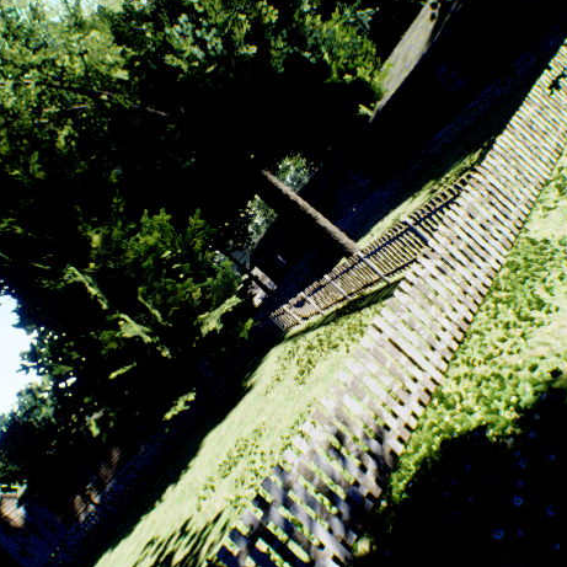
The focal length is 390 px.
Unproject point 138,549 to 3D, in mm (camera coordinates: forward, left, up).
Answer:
(13280, 4604, -8346)

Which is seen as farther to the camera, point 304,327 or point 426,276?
point 304,327

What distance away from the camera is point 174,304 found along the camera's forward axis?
1596 cm

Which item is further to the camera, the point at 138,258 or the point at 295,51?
the point at 295,51

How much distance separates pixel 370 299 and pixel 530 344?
294 inches

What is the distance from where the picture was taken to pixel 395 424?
17.5 ft

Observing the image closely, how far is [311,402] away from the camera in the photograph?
32.1ft

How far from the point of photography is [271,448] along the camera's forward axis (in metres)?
9.64

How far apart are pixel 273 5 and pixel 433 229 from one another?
71.4 feet

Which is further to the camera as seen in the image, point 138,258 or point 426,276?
point 138,258

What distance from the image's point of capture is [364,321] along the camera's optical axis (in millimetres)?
11075

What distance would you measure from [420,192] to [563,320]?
1549cm

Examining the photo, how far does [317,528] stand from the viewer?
186 inches

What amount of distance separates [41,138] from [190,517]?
1548cm

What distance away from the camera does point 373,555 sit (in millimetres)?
4442

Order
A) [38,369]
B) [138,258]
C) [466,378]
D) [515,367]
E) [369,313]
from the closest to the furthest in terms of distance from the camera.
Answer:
1. [515,367]
2. [466,378]
3. [369,313]
4. [138,258]
5. [38,369]

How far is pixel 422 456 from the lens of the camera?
4917 mm

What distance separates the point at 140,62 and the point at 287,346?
67.1 ft

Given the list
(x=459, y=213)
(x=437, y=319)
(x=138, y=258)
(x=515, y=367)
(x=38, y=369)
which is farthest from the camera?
(x=38, y=369)

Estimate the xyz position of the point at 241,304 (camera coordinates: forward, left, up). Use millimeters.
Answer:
(19579, 2076, -980)

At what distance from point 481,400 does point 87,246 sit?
17.4 m

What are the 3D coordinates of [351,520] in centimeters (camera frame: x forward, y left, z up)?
(486, -79, -275)

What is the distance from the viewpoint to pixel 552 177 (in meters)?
7.61
